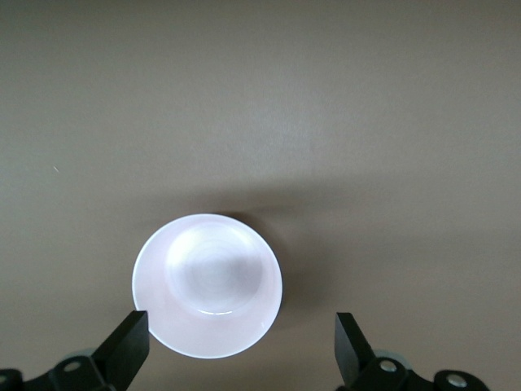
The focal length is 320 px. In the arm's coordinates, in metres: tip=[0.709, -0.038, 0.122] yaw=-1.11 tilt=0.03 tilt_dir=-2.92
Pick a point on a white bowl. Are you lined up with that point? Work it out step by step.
White bowl: pixel (207, 280)
Going straight down, the gripper lands at: (253, 250)
Gap right in the image ≈ -0.044 m
Gap up in the image ≈ -0.030 m
Image right, in the arm's axes = (cos(yaw), sin(yaw)) = (cos(-1.11), sin(-1.11)) = (0.445, -0.896)
Image up, in the arm's axes = (-sin(yaw), cos(yaw)) = (0.896, 0.445)
Move = gap right * image right + gap up * image up = -0.044 * (0.445, -0.896) + (-0.030) * (0.896, 0.445) = (-0.046, 0.026) m
New position = tip + move = (0.709, -0.038) + (-0.046, 0.026) = (0.663, -0.012) m
Length of the move = sqrt((-0.046)^2 + 0.026^2) = 0.053 m
Lined up (within 0.02 m)? 0.053 >= 0.02, so no
